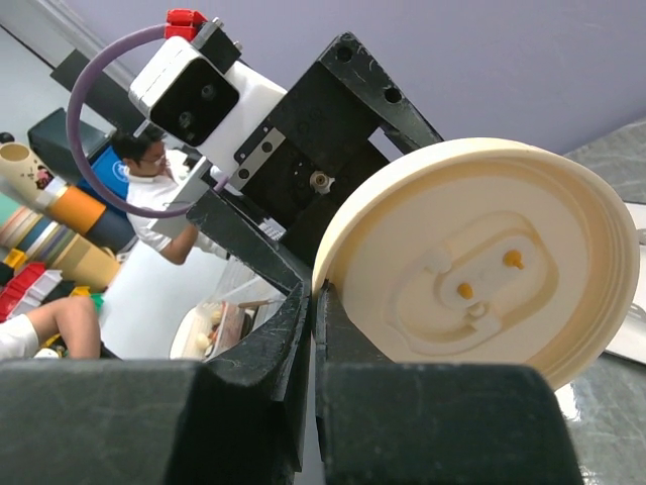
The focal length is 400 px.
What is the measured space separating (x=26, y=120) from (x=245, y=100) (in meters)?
3.438

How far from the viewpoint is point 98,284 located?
2.235m

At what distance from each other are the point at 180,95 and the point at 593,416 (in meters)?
0.519

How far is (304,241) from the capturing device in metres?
0.237

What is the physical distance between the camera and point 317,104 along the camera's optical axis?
0.219m

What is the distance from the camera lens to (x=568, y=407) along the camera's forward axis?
463 millimetres

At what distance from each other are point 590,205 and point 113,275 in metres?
2.527

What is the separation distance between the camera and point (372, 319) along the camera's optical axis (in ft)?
0.513

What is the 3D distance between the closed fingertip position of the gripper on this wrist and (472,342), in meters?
0.071

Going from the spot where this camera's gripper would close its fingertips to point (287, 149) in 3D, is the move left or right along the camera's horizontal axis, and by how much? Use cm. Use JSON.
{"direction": "left", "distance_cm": 2.0}

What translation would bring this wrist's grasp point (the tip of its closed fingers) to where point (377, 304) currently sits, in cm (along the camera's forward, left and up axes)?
(0.4, -2.3, -0.6)

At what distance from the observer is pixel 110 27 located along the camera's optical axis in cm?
69.1

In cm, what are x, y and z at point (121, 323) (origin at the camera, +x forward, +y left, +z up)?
(199.8, 105.8, -42.3)

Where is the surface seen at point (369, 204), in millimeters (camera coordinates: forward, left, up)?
(123, -12, 11)

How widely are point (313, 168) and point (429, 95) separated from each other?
541 millimetres

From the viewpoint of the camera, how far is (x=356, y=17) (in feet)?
2.067

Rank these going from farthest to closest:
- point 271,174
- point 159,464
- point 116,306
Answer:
point 116,306
point 271,174
point 159,464

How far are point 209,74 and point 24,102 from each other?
3.553 m

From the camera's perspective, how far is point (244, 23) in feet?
2.175

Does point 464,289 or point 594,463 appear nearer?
point 464,289

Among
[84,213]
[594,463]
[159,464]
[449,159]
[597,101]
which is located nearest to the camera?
[159,464]

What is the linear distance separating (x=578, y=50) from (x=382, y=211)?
66.4cm

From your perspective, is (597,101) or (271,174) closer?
(271,174)

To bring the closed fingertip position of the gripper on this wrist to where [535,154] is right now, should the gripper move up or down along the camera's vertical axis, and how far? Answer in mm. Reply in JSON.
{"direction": "up", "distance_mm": 45}

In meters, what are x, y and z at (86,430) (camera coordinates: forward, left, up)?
(0.030, 0.019, -0.015)

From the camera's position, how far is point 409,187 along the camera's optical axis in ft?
0.434

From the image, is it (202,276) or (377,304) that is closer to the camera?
(377,304)
